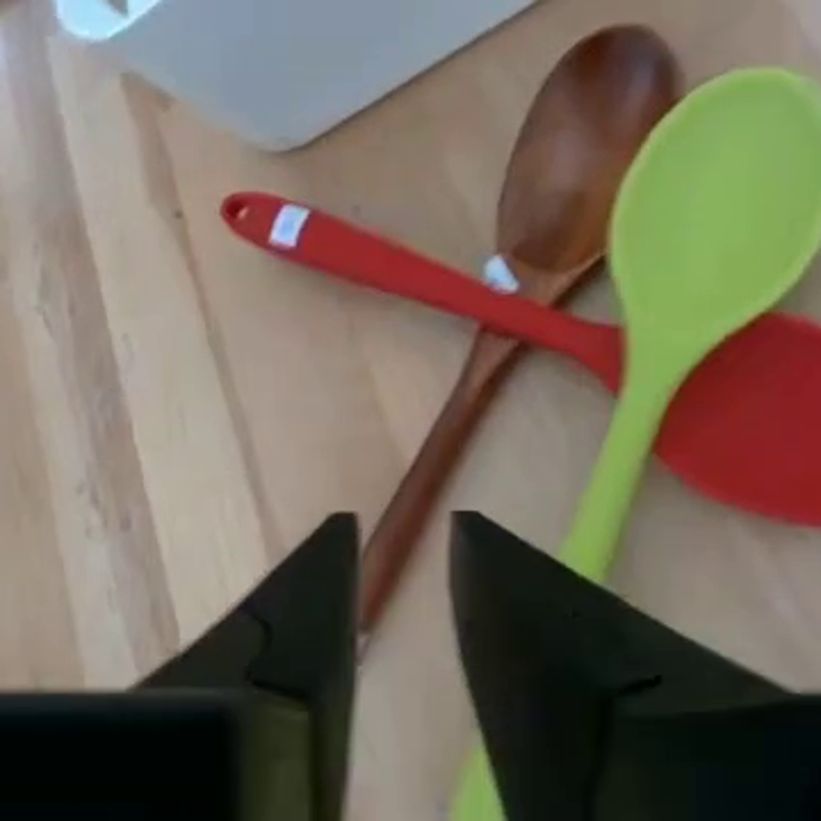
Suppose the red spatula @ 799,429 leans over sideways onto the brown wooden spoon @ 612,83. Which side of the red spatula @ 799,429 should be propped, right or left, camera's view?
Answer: left
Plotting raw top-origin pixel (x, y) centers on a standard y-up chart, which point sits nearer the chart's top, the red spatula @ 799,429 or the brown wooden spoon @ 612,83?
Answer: the red spatula
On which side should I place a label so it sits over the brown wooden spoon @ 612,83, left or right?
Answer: right
